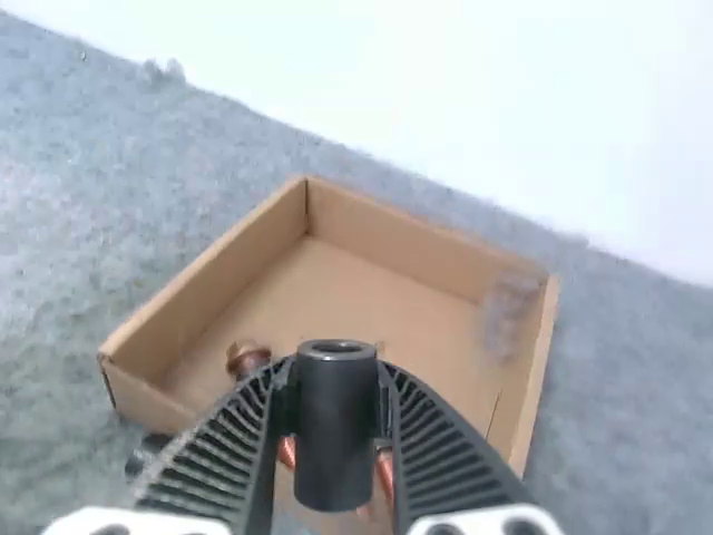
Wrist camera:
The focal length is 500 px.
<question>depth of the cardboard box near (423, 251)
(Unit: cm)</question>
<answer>about 27.6cm</answer>
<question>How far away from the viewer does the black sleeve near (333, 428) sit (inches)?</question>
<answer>about 4.2in</answer>
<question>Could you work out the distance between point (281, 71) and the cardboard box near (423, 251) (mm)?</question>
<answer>about 206mm</answer>
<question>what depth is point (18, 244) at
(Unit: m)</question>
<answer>about 0.258m</answer>
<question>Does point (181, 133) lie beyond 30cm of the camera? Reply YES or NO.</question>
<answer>YES</answer>
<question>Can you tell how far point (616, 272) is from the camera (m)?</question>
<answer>about 0.344m</answer>
